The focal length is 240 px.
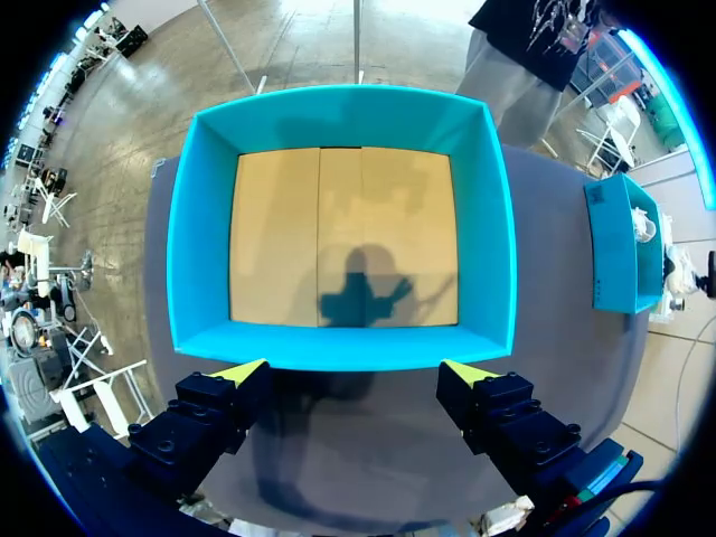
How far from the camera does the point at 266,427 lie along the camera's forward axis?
0.339 m

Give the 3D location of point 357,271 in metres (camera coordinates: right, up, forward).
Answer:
(0.002, 0.004, 0.339)

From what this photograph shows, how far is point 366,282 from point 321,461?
352 mm

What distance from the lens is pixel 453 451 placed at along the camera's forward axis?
0.343 metres

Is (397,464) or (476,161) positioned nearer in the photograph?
(476,161)

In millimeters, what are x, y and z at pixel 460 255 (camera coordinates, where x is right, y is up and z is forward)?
(157, 27, 332)

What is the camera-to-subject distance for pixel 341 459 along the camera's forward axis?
1.120 ft

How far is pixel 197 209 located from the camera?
249 mm

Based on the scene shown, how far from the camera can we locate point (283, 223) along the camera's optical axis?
1.109ft

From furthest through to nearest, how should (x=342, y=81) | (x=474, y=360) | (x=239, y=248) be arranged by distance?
(x=342, y=81), (x=239, y=248), (x=474, y=360)

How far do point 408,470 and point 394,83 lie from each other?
1.767 meters

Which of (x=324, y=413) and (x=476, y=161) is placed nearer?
(x=476, y=161)

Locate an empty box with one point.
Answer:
[348, 224]

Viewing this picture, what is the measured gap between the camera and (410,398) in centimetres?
34.2

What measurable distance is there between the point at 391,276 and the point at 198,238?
0.273 meters

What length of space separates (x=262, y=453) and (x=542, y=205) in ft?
2.420

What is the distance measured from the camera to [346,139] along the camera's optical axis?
1.042 feet

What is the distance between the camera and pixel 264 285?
33.8cm
